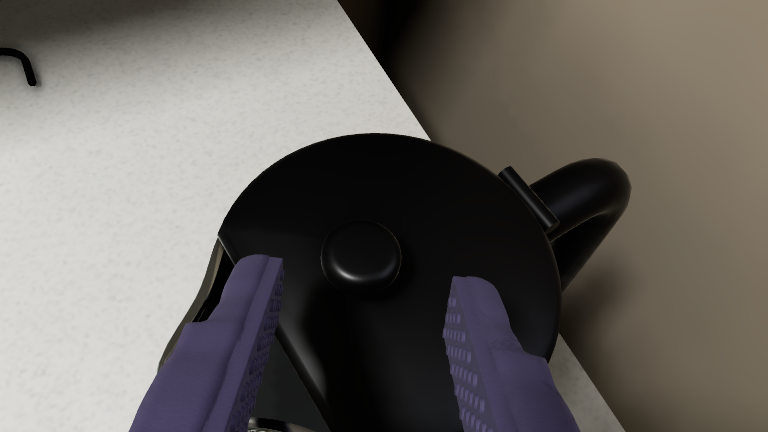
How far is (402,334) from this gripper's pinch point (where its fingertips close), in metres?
0.038

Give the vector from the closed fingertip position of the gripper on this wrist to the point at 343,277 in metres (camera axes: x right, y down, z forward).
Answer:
(-0.007, -0.003, 0.021)

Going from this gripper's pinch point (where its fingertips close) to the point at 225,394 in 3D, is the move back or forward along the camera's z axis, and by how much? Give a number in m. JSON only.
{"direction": "back", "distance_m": 0.061}

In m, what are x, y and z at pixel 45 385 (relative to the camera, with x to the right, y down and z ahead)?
(-0.205, 0.102, 0.397)

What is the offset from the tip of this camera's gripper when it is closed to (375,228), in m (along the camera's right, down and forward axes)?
(0.002, -0.017, 0.030)

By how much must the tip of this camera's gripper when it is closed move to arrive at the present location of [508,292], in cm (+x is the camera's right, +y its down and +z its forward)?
(4.5, 0.4, 4.6)

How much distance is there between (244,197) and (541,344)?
11.0 centimetres

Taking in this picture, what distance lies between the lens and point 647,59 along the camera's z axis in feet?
1.628

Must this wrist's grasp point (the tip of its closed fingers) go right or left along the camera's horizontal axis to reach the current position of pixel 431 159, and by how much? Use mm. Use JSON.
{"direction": "right", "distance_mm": 22}

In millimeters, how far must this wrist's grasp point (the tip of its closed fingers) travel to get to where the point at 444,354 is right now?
45

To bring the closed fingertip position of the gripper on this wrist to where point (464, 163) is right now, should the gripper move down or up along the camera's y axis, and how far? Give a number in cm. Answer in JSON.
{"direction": "up", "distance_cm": 4.0}

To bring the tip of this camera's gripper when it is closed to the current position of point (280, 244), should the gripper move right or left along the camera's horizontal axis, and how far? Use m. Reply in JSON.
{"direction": "left", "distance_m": 0.029}

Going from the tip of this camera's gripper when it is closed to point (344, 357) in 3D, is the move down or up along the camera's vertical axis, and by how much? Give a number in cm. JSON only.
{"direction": "down", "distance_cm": 2.2}

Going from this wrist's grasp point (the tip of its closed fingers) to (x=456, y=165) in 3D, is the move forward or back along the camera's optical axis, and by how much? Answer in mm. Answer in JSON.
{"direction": "forward", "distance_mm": 74}

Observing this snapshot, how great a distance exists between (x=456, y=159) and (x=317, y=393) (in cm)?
10.0

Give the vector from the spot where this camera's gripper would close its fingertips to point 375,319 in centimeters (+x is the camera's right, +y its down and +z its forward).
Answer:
(0.2, 1.1, 3.5)

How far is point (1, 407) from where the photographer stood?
38.8 cm

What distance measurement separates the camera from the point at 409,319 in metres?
0.203

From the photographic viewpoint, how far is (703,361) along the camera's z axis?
553 millimetres
